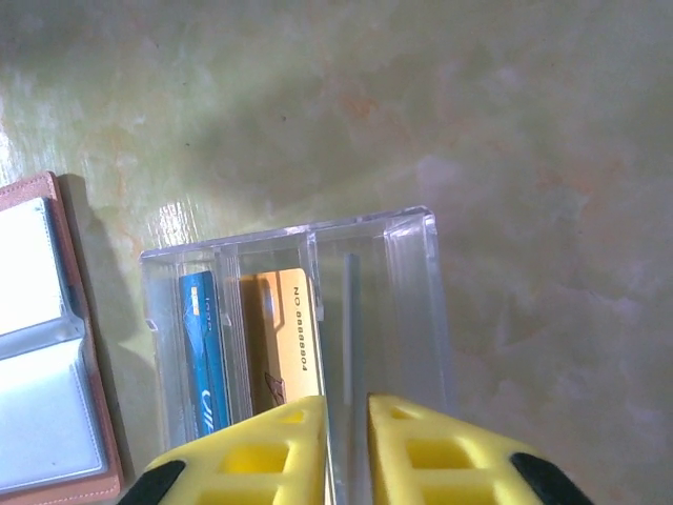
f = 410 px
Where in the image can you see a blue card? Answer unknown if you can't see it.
(205, 346)
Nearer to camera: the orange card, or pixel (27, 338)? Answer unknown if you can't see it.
the orange card
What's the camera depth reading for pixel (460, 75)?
16.3 cm
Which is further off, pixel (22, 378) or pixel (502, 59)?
pixel (22, 378)
